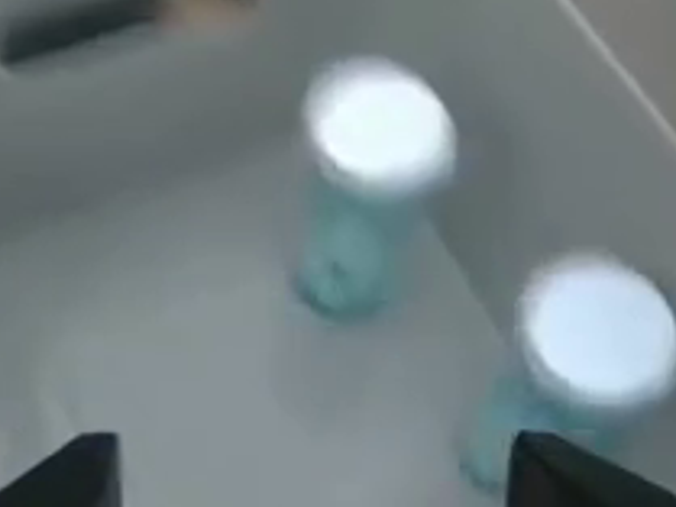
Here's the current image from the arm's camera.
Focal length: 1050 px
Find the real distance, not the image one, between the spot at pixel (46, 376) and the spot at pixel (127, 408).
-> 2.0 centimetres
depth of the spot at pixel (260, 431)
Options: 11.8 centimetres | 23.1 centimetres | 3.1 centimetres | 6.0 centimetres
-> 23.1 centimetres
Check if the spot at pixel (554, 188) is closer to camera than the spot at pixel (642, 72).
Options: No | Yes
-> Yes
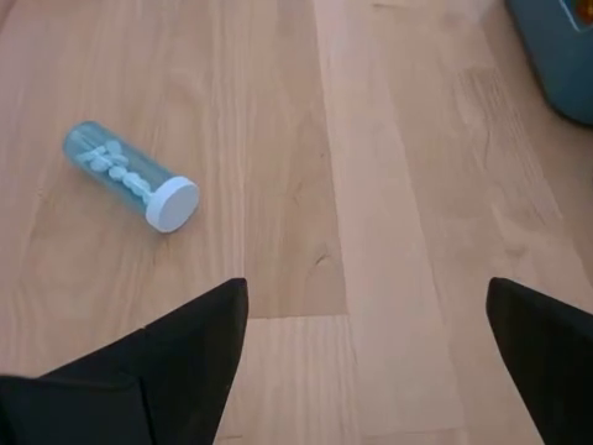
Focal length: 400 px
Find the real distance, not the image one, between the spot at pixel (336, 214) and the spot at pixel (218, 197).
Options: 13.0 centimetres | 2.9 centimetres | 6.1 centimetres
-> 6.1 centimetres
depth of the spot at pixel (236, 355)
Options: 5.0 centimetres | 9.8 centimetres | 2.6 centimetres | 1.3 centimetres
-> 9.8 centimetres
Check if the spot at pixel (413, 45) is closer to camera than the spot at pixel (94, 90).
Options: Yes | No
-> No
